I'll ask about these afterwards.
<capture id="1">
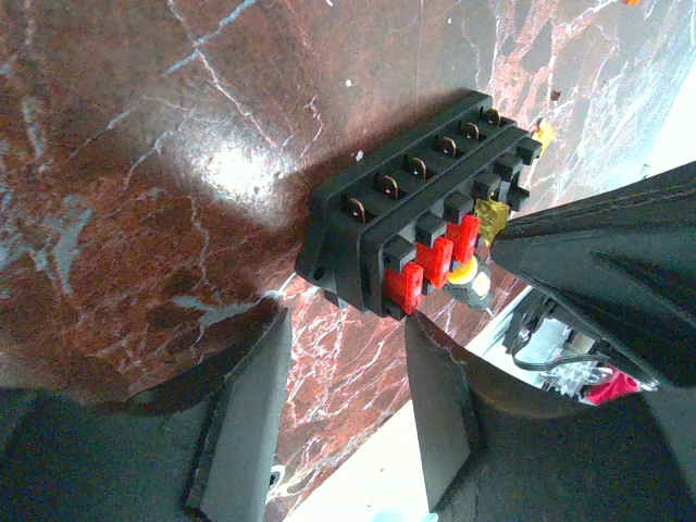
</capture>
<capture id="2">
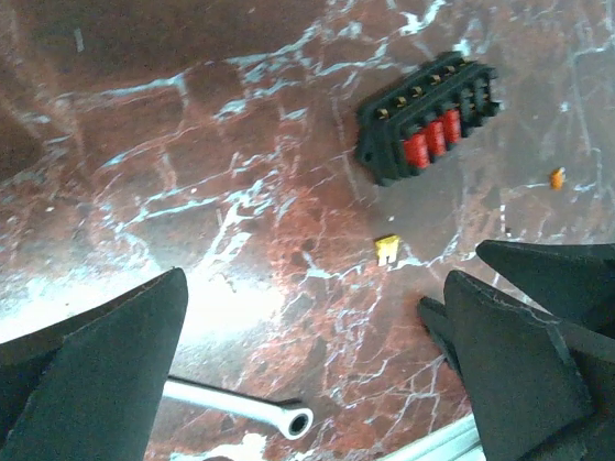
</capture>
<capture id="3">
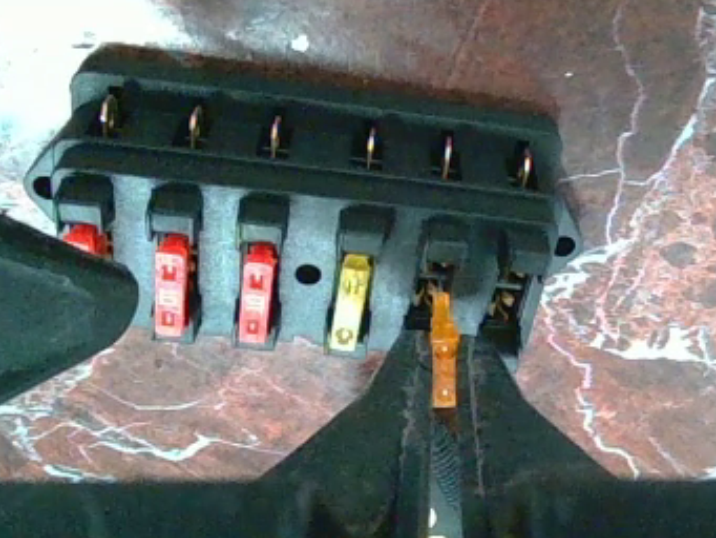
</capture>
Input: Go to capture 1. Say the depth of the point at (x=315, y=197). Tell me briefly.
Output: Approximately 12.9 cm.
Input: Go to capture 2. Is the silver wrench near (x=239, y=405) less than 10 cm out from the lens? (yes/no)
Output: No
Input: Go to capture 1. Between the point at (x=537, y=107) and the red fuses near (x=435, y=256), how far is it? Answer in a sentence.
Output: The distance is about 14.0 cm.
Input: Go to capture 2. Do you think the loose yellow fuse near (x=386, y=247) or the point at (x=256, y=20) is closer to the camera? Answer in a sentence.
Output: Pretty sure it's the point at (x=256, y=20).
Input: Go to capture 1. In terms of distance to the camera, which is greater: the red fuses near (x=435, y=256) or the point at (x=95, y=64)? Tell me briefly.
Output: The red fuses near (x=435, y=256), by depth.
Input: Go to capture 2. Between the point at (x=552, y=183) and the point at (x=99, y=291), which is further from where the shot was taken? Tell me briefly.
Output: Farther: the point at (x=552, y=183)
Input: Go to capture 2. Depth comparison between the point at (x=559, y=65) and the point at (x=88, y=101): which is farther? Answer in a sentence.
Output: The point at (x=559, y=65) is the farther one.
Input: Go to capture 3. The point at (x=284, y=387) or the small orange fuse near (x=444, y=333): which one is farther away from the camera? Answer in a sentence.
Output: The point at (x=284, y=387) is further away.
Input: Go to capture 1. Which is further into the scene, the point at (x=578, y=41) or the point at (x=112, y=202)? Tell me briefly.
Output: The point at (x=578, y=41), I'd say.
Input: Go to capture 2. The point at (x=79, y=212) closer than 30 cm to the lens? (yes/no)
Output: Yes
